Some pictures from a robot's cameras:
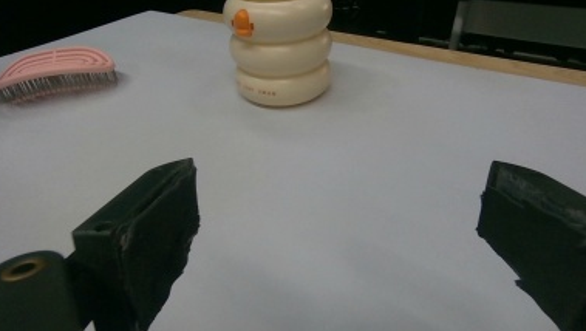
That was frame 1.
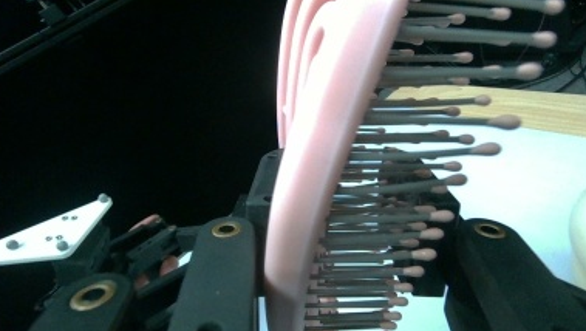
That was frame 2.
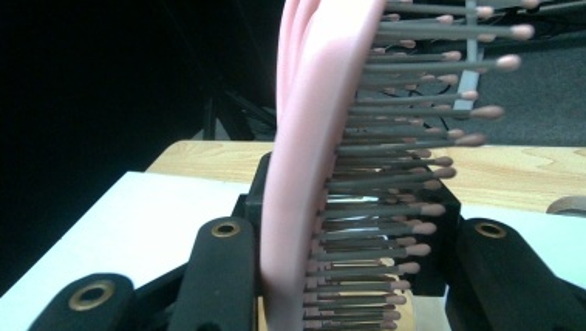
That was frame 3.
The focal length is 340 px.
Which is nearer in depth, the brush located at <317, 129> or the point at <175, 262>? the brush located at <317, 129>
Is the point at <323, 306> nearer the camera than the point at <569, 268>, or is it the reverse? the point at <323, 306>
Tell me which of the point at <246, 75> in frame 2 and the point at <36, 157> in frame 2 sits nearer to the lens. the point at <36, 157> in frame 2
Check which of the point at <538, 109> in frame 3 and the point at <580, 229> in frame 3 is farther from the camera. the point at <538, 109> in frame 3
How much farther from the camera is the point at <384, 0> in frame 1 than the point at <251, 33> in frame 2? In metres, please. 0.689 meters
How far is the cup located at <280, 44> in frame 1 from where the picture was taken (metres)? 0.294 meters
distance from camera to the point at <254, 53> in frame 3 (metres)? 1.409 meters
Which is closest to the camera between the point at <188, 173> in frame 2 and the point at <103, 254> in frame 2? the point at <103, 254> in frame 2
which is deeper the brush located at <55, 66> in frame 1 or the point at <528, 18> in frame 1 the point at <528, 18> in frame 1
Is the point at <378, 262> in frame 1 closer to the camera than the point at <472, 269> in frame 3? no
